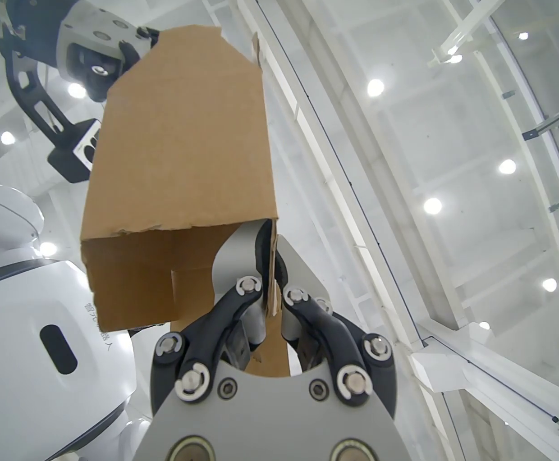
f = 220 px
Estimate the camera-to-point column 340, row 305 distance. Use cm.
493
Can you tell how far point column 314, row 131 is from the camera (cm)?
468
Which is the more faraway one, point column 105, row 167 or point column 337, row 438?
point column 105, row 167
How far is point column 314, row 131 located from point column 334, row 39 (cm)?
172
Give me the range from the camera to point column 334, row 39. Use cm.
416
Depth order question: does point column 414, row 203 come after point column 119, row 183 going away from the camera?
yes
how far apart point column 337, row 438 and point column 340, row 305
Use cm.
534
